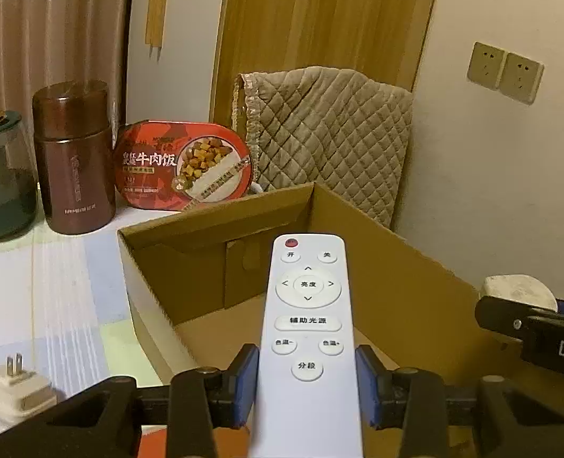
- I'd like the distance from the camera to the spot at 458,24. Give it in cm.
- Estimated at 73.1 centimeters.
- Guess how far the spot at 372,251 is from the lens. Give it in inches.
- The depth is 14.6 inches.
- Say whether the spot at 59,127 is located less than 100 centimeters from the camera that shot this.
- yes
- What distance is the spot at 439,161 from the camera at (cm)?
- 86.4 centimeters from the camera.
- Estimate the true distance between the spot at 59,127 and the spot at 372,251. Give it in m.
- The distance is about 0.395 meters.
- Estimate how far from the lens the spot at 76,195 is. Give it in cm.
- 47.0 centimeters.
